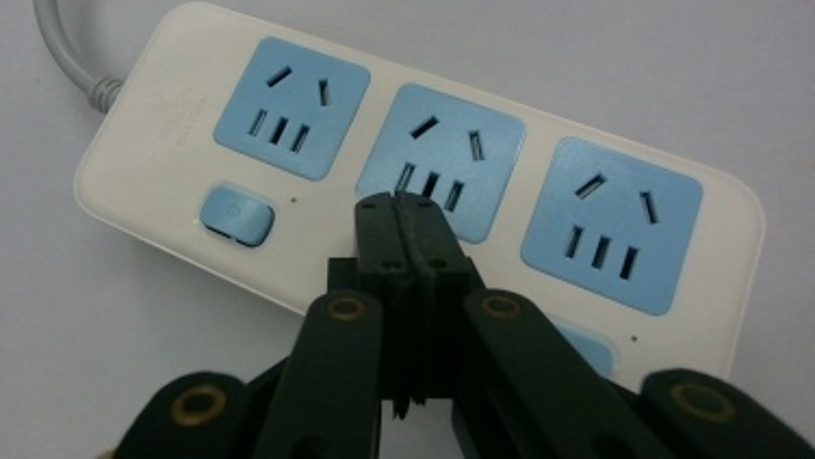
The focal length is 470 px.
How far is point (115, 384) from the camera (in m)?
0.14
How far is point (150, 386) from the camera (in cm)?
13.9
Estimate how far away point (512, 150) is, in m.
0.12
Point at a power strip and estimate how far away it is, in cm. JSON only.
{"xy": [267, 124], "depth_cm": 12.4}
